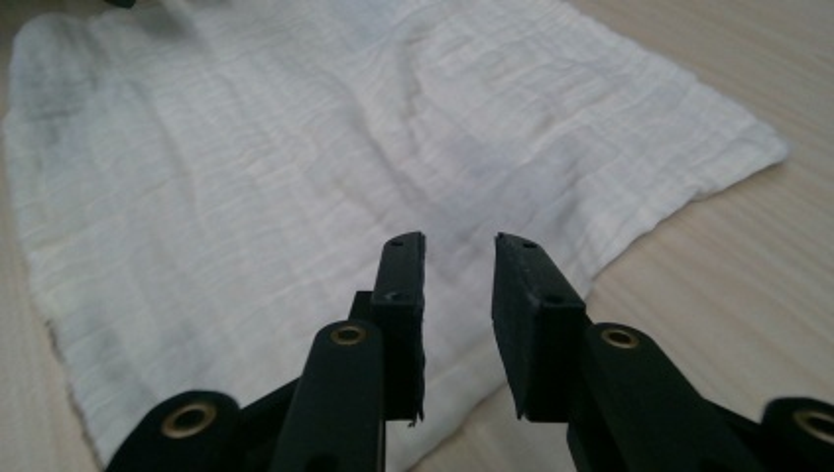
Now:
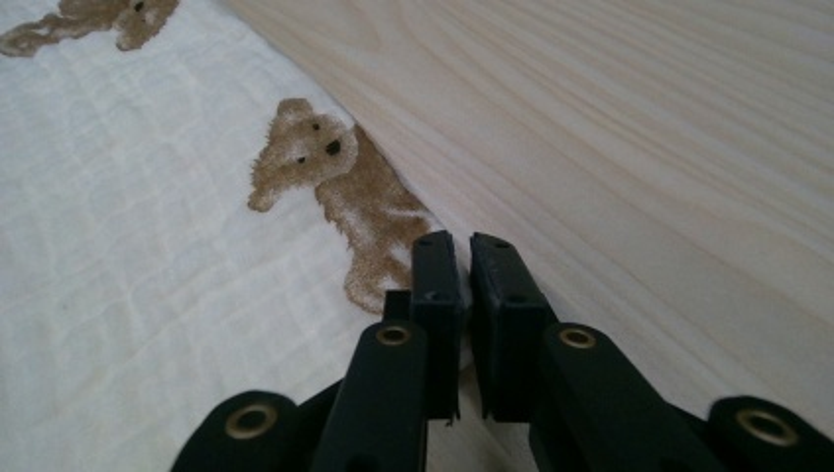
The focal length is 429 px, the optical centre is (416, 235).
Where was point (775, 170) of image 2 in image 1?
[759, 242]
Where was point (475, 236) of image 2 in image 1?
on the gripper
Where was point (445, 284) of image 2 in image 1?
on the gripper
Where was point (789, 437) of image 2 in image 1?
on the gripper
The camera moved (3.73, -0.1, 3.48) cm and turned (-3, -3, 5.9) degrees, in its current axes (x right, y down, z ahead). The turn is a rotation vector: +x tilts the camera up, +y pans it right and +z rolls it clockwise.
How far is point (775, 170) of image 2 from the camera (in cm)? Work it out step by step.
Same point in image 1: (759, 242)
Lens distortion: small
Without the rotation = (759, 242) rotated by (3, 3, -5.9) degrees = (796, 181)
Parallax in x = 796 − 775 = 21 px
Pixels from centre = 796 − 416 = 380 px
Depth = (focal length × move right − pixels from centre × move ahead) ÷ parallax = (429 × 3.73 − 380 × 3.48) ÷ 21 = (1600.17 − 1322.4) ÷ 21 = 277.77 ÷ 21 = 13.2 cm
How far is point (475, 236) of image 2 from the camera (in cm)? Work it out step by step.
Same point in image 1: it moves with the camera, so can't triangulate
Depth by eye ≈ 9.7 cm
